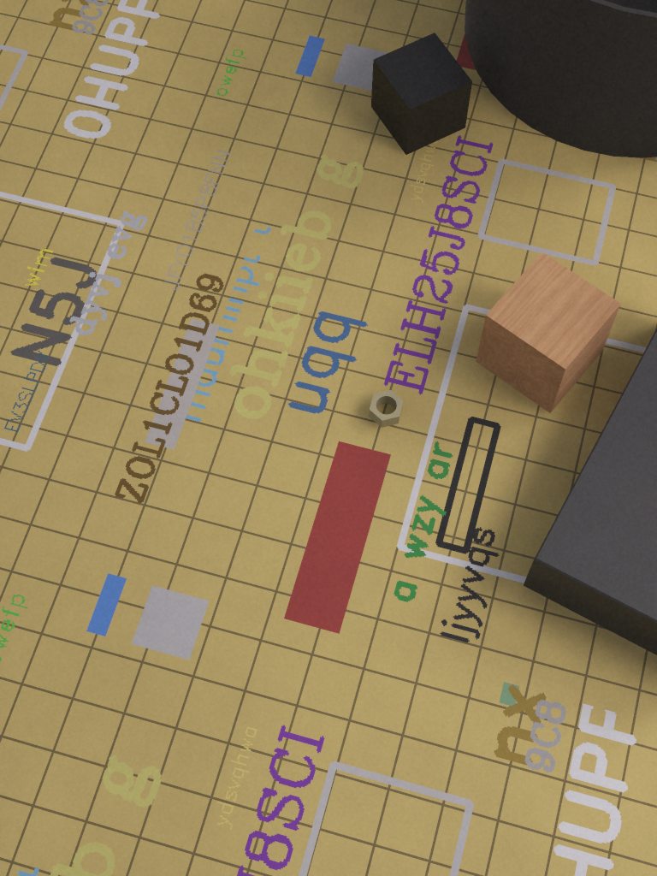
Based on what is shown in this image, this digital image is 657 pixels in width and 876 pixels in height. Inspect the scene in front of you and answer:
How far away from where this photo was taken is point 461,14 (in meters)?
0.81

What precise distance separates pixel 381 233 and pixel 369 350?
0.07 meters

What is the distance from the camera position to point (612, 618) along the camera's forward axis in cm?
62.6

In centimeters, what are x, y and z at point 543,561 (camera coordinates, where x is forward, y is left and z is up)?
(61.5, -10.0, -5.8)

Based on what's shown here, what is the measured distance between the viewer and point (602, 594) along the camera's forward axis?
1.999ft

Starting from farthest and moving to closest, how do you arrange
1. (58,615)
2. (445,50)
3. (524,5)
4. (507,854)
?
(445,50) > (524,5) > (58,615) > (507,854)

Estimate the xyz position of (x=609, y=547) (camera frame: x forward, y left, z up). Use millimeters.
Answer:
(618, -132, -51)

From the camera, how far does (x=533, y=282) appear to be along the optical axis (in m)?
0.67

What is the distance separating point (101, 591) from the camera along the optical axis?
64.9 centimetres

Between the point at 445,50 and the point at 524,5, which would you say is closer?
the point at 524,5

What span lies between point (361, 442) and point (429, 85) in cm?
20.9

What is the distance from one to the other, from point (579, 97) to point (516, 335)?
0.529 ft

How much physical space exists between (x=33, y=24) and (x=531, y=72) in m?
0.31

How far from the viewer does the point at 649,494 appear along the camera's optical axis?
63.0 cm

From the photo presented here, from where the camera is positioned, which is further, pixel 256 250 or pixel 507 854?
pixel 256 250

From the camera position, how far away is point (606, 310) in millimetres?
663

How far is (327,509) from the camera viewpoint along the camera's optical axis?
66.8 centimetres
